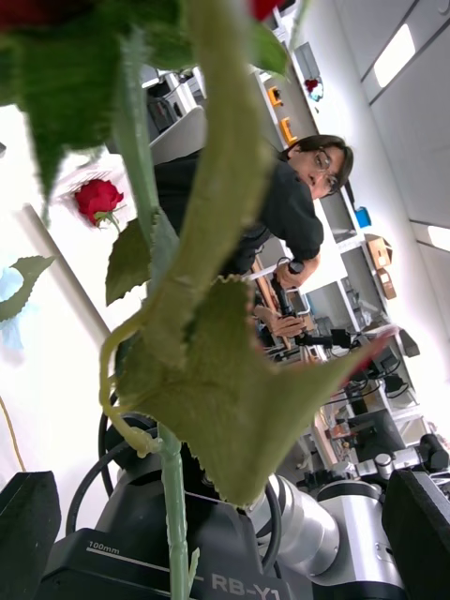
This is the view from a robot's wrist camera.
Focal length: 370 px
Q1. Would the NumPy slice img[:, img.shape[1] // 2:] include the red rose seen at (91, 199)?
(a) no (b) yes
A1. a

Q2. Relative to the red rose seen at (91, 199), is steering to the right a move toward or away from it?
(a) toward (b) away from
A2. b

